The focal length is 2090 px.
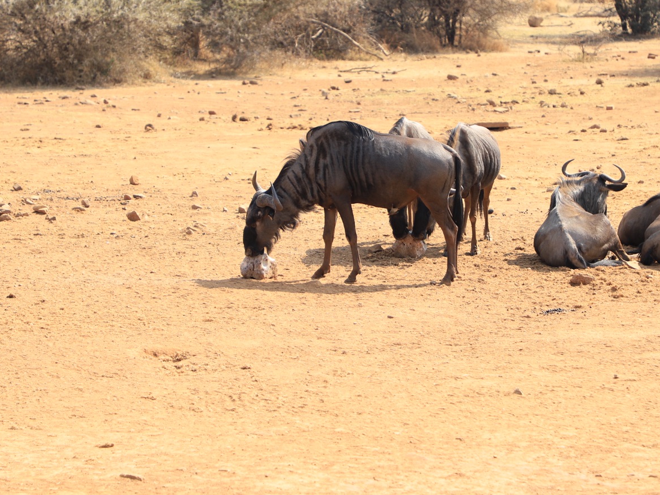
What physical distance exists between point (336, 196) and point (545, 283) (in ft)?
6.22

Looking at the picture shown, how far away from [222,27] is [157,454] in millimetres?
39082

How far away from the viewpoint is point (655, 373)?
42.0 feet

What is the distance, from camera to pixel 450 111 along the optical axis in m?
36.9

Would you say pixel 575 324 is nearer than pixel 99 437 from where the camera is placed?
No

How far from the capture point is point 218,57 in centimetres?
5145

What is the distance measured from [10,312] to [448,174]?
404 centimetres

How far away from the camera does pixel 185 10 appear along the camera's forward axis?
163 ft

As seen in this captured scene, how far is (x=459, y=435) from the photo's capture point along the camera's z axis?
11.0m

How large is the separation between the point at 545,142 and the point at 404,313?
15.6m

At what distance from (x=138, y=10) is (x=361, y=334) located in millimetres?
29704

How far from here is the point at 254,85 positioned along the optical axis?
146ft

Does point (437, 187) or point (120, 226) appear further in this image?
point (120, 226)

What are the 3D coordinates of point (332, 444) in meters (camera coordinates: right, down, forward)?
(0.01, 1.02, 10.79)

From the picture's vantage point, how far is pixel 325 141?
17405 mm

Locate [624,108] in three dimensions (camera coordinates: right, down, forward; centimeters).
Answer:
(522, -245, 3680)

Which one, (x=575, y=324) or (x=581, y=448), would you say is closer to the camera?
(x=581, y=448)

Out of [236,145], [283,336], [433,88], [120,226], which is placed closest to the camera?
[283,336]

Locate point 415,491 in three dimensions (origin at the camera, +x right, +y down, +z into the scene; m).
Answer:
(0.39, 1.12, 9.59)

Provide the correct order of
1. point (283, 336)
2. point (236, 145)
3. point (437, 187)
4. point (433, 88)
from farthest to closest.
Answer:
point (433, 88) → point (236, 145) → point (437, 187) → point (283, 336)

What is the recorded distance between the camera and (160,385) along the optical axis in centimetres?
1260

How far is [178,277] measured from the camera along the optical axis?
58.0 ft

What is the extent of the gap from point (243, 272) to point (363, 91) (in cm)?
2509
